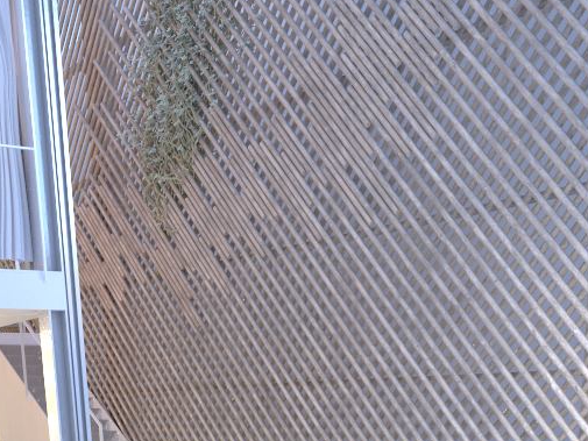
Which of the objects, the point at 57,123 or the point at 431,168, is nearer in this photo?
the point at 57,123

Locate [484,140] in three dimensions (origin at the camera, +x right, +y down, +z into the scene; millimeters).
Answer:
(907, -336, 5256)

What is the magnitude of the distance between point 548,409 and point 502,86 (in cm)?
149

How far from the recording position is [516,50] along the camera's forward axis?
16.7 feet

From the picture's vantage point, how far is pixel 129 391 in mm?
7664

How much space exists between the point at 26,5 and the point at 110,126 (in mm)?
3117

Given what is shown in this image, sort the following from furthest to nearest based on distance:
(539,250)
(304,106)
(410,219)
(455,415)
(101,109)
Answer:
1. (101,109)
2. (304,106)
3. (410,219)
4. (455,415)
5. (539,250)

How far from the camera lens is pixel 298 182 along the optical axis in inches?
246

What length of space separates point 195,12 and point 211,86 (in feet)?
1.39

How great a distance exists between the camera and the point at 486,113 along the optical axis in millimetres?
5271

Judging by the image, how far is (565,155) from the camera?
622 cm

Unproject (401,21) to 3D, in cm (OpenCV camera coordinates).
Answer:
(54, -89, 581)

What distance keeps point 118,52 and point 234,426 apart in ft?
9.09

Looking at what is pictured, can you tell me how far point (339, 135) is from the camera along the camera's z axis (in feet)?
19.6

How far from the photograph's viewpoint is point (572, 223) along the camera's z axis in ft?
20.0

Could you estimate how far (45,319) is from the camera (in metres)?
4.76

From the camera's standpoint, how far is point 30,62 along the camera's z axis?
4.97 m

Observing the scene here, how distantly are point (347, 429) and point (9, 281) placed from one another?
6.87ft

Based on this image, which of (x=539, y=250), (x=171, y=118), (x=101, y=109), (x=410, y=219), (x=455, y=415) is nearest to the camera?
(x=539, y=250)

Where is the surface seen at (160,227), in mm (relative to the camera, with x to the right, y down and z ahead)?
(-934, 49, 7418)

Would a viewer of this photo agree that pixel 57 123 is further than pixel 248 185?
No

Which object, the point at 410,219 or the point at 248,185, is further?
the point at 248,185

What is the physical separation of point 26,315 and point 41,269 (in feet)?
1.14
